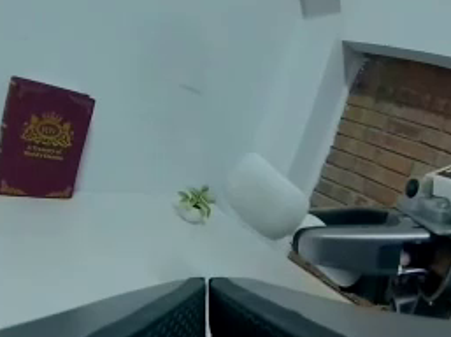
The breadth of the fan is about 4 cm.
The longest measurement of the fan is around 7 cm.
